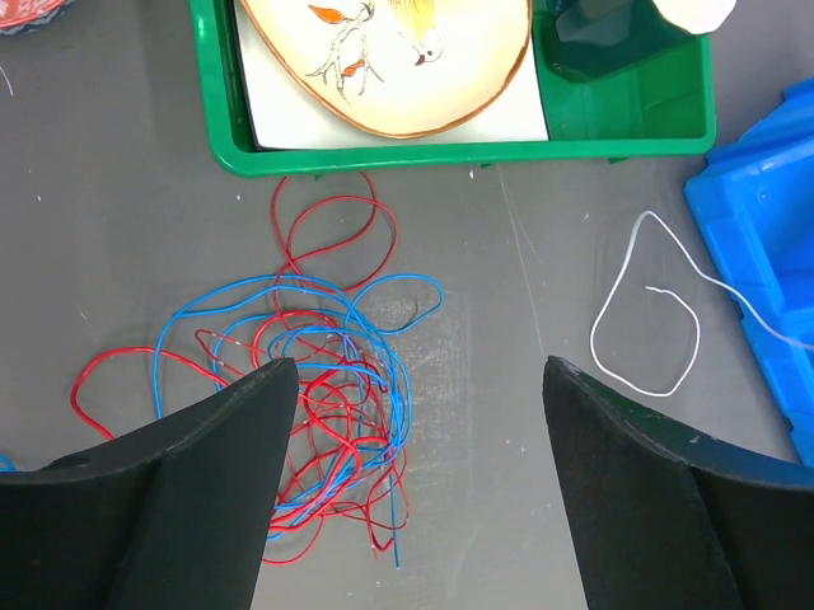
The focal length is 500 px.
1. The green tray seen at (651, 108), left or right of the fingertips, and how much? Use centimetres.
right: 19.9
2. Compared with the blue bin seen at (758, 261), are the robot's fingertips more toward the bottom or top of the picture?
bottom
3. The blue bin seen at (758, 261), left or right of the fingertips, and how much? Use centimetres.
right: 29.3
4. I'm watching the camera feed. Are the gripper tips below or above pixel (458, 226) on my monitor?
below
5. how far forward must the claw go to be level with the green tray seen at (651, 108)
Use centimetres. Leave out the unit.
31.9
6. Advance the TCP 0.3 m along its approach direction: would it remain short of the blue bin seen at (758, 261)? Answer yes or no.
no
